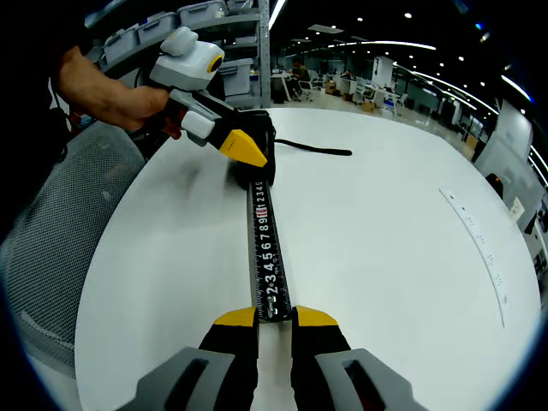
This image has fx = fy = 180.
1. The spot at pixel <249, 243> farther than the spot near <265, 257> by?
roughly 2.4 cm
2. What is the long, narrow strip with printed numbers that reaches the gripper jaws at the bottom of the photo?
It is the extended blade of a tape measure.
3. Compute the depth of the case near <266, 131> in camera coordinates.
roughly 18.7 cm
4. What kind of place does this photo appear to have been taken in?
It appears to be a large indoor office or workshop space with desks and chairs in the background.
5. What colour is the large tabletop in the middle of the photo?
The tabletop is white.
